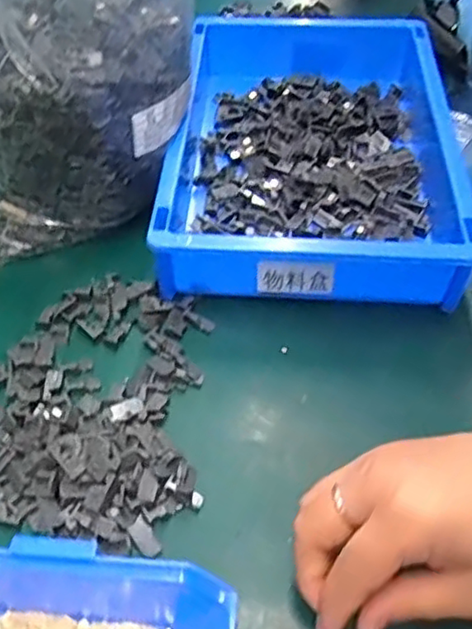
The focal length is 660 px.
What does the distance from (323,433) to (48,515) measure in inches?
6.67

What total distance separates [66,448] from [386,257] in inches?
8.71

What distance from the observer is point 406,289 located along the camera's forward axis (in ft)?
1.44

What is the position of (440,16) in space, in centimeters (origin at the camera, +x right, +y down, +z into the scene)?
(20.0, -29.3, 65.1)

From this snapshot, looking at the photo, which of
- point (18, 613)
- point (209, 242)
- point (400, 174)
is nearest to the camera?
point (18, 613)

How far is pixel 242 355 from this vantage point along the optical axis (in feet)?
1.45

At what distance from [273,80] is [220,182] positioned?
161mm

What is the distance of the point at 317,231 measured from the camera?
0.49m

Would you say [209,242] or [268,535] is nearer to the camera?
[268,535]

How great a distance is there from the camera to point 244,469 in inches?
15.24

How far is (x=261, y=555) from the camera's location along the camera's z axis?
0.35 m

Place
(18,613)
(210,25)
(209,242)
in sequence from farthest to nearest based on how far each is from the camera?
(210,25) → (209,242) → (18,613)

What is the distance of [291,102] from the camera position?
22.67 inches

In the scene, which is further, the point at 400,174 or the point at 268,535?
the point at 400,174

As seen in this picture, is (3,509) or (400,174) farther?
(400,174)

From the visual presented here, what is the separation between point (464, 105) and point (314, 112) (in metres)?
0.24

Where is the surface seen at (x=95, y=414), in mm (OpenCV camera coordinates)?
(-85, 60, 394)

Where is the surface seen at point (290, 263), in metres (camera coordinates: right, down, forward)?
(0.035, -0.033, 0.430)

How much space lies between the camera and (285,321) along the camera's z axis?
45.5 centimetres

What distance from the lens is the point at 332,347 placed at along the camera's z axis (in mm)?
450

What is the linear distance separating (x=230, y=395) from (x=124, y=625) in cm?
14.9

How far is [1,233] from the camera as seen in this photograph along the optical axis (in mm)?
492

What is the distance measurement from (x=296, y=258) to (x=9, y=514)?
22.7 centimetres
